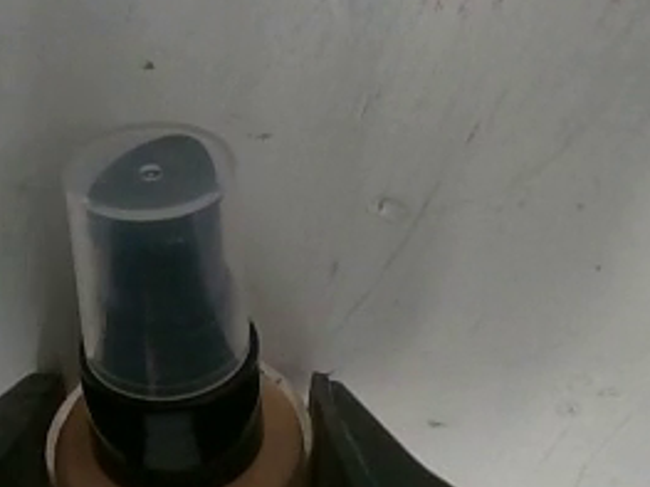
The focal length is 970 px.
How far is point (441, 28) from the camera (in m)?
0.116
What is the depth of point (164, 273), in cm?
10.7
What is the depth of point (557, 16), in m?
0.116
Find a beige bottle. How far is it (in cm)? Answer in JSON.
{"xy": [179, 446], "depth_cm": 11.8}
